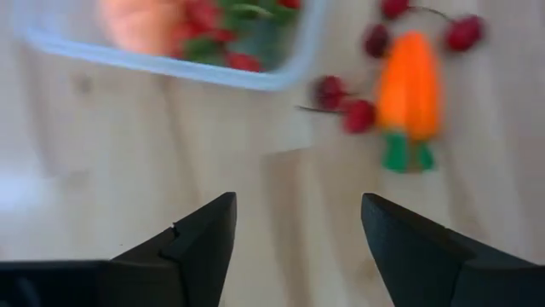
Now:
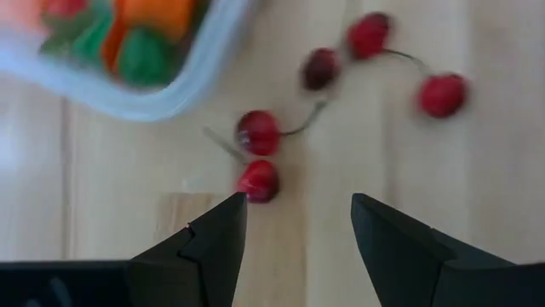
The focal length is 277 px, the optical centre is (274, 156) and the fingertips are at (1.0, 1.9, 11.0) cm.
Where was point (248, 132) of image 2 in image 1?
[325, 93]
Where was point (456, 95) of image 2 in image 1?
[475, 31]
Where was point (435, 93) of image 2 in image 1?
[458, 34]
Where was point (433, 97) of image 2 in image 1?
[457, 37]
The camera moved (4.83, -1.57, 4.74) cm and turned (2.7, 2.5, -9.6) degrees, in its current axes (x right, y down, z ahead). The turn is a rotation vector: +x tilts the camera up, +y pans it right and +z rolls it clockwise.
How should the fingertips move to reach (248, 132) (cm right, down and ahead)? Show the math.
Match in image 1: (325, 93)
Lens distortion: small
With the camera's turn undone = (325, 93) rotated by (-2.7, -2.5, 9.6) degrees = (321, 115)
Disparity in x = 321 - 248 = 73 px
Pixels from centre = 321 - 274 = 47 px
Depth = (focal length · move right - pixels from centre · move ahead) / disparity = (277 · 4.83 - 47 · 4.74) / 73 = (1337.91 - 222.78) / 73 = 1115.13 / 73 = 15.3 cm
Right of the camera = (x - centre x) · depth / focal length = (248 - 274) · 15.3 / 277 = -1.4 cm
Down from the camera = (y - centre y) · depth / focal length = (132 - 156) · 15.3 / 277 = -1.3 cm
Offset = (right, down, depth) - fingertips = (-1.4, -1.3, 15.3) - (1.0, 1.9, 11.0) = (-2.4, -3.2, 4.3) cm
Would the fingertips close on that exact spot? no
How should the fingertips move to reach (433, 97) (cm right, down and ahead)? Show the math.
Match in image 1: (457, 37)
Lens distortion: too large to triangulate
Estimated depth ≈ 14.4 cm
Right of the camera = (x - centre x) · depth / focal length = (433 - 274) · 14.4 / 277 = 8.3 cm
Down from the camera = (y - centre y) · depth / focal length = (97 - 156) · 14.4 / 277 = -3.1 cm
Offset = (right, down, depth) - fingertips = (8.3, -3.1, 14.4) - (1.0, 1.9, 11.0) = (7.3, -5.0, 3.4) cm
Would the fingertips close on that exact spot? no
